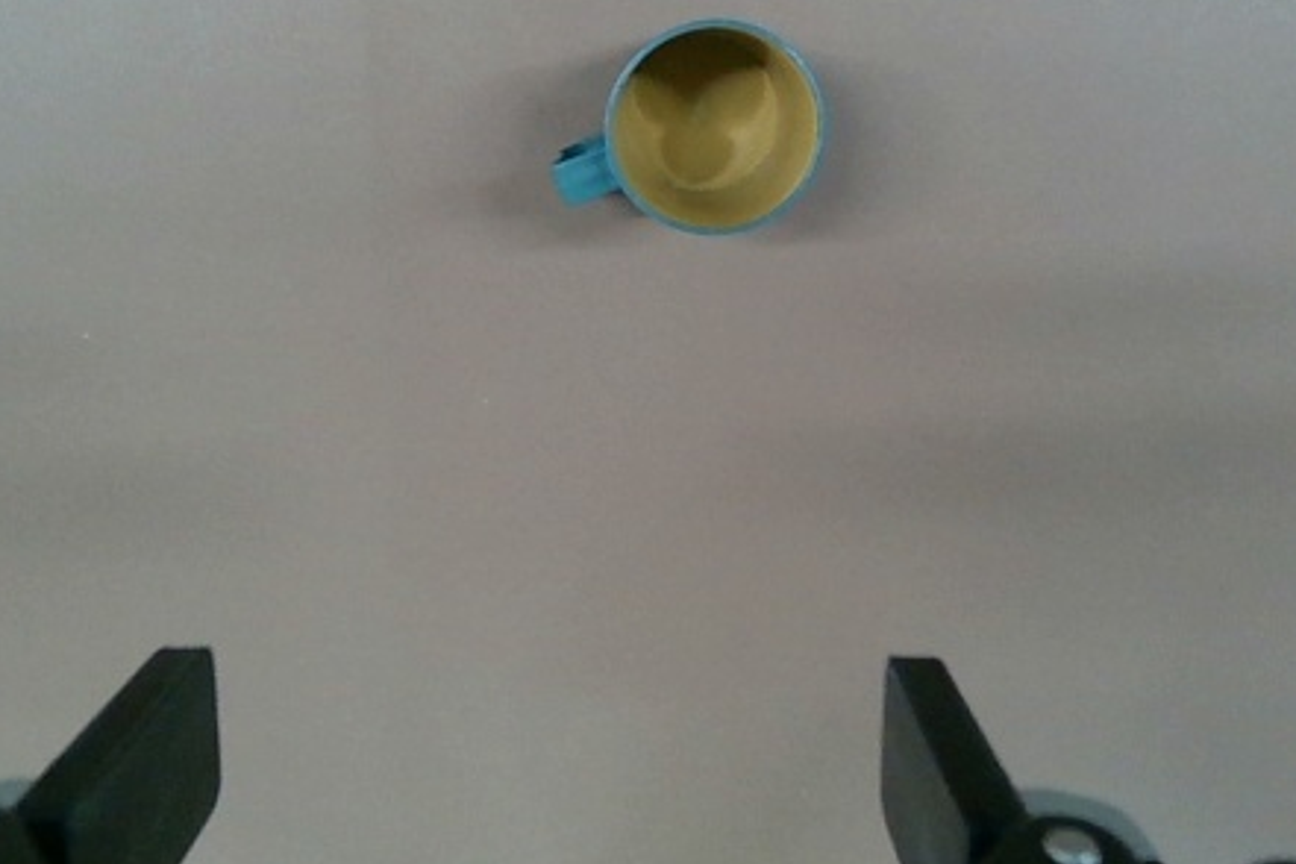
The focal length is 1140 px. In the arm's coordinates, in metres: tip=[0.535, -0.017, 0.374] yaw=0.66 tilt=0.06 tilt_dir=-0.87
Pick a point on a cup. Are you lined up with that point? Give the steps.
Cup: pixel (709, 142)
Where the gripper would land: (603, 255)
Gap right in the image ≈ 0.050 m
Gap up in the image ≈ 0.053 m
Image right, in the arm's axes = (cos(yaw), sin(yaw)) = (cos(0.66), sin(0.66)) = (0.790, 0.613)
Image up, in the arm's axes = (-sin(yaw), cos(yaw)) = (-0.613, 0.790)
Move = gap right · image right + gap up · image up = 0.050 · (0.790, 0.613) + 0.053 · (-0.613, 0.790) = (0.007, 0.073) m
New position = tip + move = (0.535, -0.017) + (0.007, 0.073) = (0.542, 0.056) m
Length of the move = √(0.007² + 0.073²) = 0.073 m
Lined up (within 0.02 m)? 0.073 ≥ 0.02, so no
